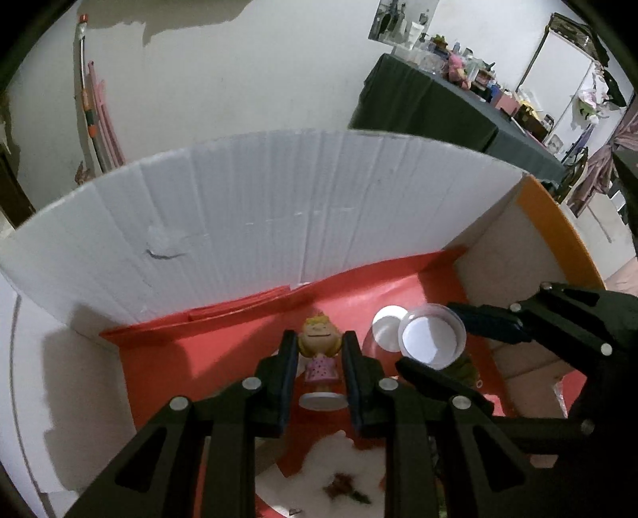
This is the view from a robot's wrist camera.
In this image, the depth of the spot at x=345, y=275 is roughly 14 cm.
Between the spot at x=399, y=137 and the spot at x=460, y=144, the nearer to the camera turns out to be the spot at x=399, y=137.
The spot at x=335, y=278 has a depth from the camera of 13 cm.
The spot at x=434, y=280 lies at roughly 17 cm from the camera.
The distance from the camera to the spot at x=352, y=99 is 92 cm.
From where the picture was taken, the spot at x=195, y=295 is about 10 cm away.
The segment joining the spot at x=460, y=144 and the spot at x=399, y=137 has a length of 78 cm.
